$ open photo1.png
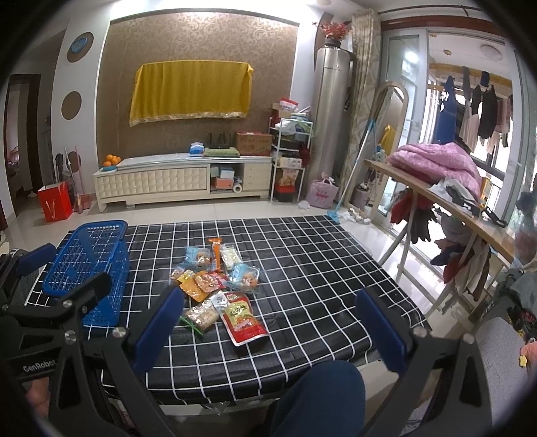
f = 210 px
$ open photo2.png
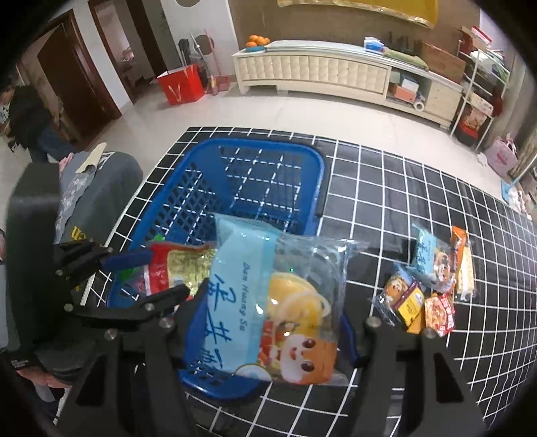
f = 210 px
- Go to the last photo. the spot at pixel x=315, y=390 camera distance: 198 mm
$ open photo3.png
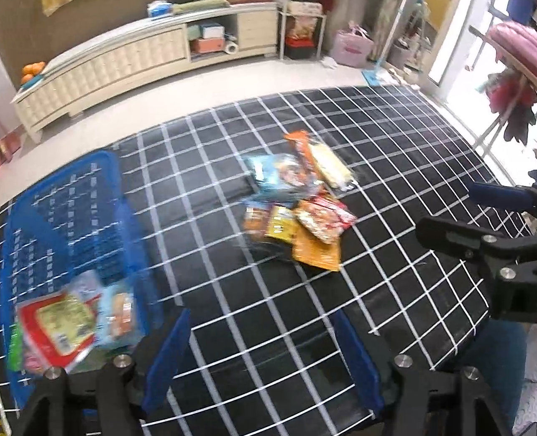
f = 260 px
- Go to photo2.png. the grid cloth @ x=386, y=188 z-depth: 328 mm
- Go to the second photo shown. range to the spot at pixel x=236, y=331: 88 mm
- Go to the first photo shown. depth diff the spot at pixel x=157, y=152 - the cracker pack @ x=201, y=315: 1377 mm
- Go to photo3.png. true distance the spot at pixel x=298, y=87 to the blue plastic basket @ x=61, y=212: 1361 mm
